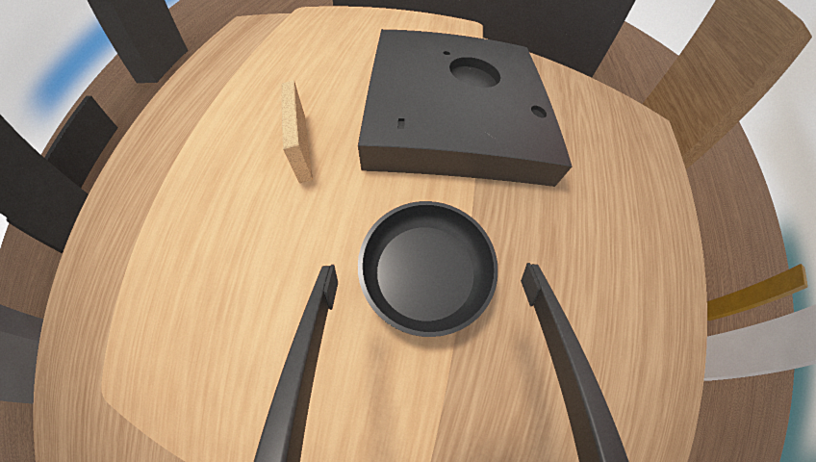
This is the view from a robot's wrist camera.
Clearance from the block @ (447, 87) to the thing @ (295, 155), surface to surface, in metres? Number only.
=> 0.037
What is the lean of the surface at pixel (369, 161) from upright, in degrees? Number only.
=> 0
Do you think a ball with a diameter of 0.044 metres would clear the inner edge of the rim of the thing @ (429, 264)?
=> Yep.
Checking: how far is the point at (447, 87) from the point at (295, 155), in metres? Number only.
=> 0.131
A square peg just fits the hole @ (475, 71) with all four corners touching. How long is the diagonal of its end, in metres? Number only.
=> 0.047
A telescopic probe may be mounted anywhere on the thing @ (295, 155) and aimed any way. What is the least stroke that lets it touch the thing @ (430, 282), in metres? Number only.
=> 0.067
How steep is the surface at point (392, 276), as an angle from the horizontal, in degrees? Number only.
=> 0
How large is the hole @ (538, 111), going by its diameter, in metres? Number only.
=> 0.015
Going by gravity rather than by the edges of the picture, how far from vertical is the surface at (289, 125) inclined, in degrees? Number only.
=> 90
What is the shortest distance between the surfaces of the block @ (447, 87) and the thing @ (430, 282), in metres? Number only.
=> 0.036
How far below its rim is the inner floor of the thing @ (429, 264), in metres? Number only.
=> 0.017
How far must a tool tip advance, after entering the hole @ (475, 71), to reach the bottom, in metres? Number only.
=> 0.012
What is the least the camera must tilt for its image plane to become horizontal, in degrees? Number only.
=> 23
